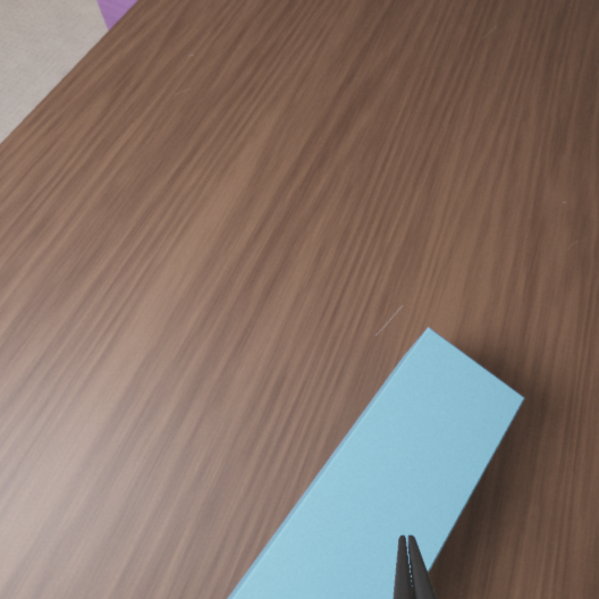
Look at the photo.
What lateral offset separates the block seen at 385,488 from the gripper's fingertips?
Answer:
left by 0.2 in
Could you tell me how far to the left or right the point at 153,99 is from the fingers?
Answer:
left by 6.6 in
Which direction and how far sideways to align the fingertips with the point at 463,25?
Answer:
right by 3.0 in
Quick one: depth of the point at 153,99?
Answer:
12.5 in
Along the approach vector, what's the offset from the TCP to the block seen at 385,488?
Answer:
1.7 in
Measure how far the point at 153,99 sits above or below the gripper's centerline in the wrist view.
Answer:
up by 7.3 in
In this picture, how far from the camera is the point at 463,25?
Answer:
16.0 in
